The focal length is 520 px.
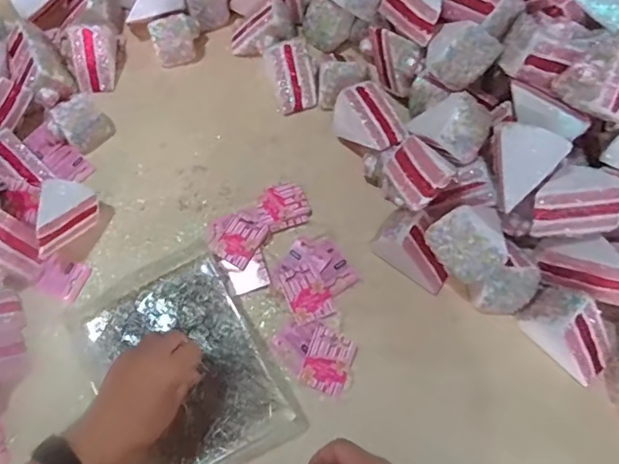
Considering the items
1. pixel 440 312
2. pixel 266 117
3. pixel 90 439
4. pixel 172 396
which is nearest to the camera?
pixel 90 439

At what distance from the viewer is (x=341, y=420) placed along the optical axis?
0.569 m

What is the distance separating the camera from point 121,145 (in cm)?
66.8

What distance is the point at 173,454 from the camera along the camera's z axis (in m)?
0.536

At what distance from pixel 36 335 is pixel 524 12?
26.44 inches

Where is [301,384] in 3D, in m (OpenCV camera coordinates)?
(-0.013, 0.160, 0.568)

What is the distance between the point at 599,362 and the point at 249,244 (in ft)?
1.270

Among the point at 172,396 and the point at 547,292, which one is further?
the point at 547,292

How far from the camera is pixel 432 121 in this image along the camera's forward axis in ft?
1.961

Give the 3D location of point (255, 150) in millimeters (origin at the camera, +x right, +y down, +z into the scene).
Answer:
(-75, -110, 671)

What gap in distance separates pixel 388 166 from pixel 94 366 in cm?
39.5

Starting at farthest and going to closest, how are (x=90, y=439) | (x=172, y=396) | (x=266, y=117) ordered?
(x=266, y=117) → (x=172, y=396) → (x=90, y=439)

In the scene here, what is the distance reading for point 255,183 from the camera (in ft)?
2.147

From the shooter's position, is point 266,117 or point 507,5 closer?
point 507,5

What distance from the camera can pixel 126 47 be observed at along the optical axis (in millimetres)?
720

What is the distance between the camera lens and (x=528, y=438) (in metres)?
0.580

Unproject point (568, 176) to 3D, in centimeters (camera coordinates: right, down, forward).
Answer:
(25.9, -6.0, 56.0)

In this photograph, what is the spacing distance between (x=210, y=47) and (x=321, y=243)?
0.342 metres

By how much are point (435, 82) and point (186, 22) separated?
340mm

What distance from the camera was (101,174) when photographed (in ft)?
2.144

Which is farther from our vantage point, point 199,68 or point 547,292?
point 199,68

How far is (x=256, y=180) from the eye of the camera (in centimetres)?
65.6

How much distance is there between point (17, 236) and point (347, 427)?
415 mm
